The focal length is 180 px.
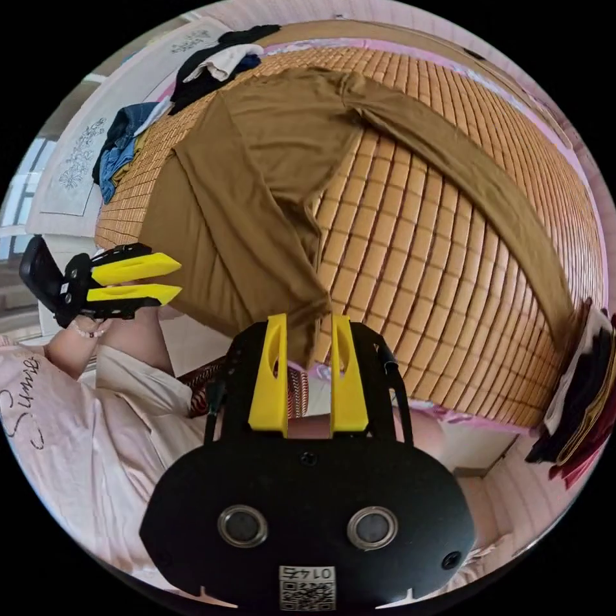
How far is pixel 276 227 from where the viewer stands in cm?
21.9

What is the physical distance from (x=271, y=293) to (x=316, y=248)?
78mm

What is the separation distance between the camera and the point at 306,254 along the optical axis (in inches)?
8.39

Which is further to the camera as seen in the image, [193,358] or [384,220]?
[193,358]

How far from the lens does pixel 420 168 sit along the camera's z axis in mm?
167

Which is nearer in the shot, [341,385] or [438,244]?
[341,385]

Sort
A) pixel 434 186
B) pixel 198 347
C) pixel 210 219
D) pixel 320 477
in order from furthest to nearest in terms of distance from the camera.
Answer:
pixel 198 347, pixel 210 219, pixel 434 186, pixel 320 477

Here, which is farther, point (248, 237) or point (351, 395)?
point (248, 237)

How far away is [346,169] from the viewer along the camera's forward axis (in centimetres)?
19.4

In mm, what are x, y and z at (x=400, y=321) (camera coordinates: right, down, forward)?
(106, 15, 191)

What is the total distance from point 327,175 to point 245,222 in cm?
12.4

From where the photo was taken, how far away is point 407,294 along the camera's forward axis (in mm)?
187

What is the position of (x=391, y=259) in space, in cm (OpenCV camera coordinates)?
(9.5, -5.5, 18.9)

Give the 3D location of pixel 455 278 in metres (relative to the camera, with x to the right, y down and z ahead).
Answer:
(0.172, -0.036, 0.170)

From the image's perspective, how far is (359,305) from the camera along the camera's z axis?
0.20m

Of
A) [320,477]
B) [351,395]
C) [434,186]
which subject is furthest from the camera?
[434,186]

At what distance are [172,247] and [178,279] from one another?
66 millimetres

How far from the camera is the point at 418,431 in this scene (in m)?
0.19

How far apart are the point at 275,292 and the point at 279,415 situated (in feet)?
0.59

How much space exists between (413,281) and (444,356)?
9.9cm

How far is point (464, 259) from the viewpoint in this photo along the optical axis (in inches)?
6.54

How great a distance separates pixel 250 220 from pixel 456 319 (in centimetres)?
28.7

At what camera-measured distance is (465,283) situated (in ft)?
0.55
